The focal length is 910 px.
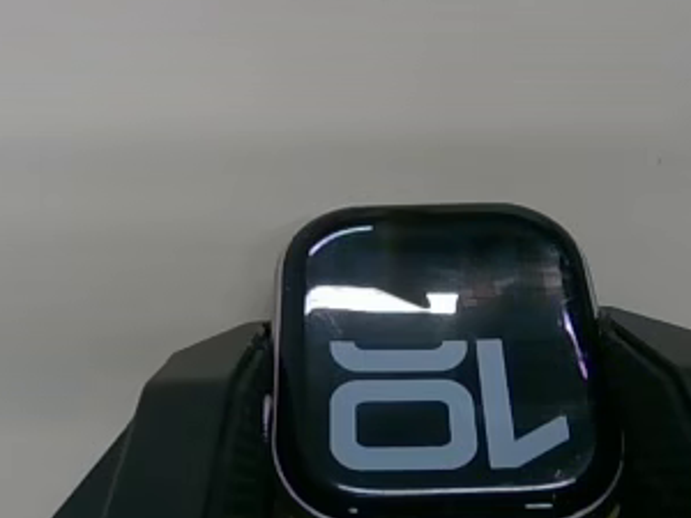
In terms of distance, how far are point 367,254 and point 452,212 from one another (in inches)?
0.44

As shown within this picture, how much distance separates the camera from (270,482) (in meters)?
0.094

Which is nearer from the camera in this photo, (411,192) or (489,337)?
(489,337)

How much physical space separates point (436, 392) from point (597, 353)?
0.018 meters

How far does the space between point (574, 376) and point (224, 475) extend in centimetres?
3.9

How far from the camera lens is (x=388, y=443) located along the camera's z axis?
0.087 metres

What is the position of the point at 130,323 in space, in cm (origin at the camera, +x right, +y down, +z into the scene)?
(-2.8, 0.8, 12.1)

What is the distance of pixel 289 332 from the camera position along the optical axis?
9.6cm

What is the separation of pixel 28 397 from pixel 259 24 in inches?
2.65

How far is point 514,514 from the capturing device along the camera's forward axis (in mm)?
83

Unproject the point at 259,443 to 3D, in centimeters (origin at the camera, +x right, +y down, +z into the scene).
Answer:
(-0.8, 1.8, 8.8)

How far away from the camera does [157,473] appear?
69 millimetres

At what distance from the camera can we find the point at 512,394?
0.294 ft

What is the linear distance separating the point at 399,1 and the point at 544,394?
0.079 m

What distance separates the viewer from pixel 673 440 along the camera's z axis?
0.245ft

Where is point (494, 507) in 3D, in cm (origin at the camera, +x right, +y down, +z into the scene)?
(1.3, 2.3, 8.3)

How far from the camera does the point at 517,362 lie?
92mm

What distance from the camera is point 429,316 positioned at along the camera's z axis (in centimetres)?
9.6
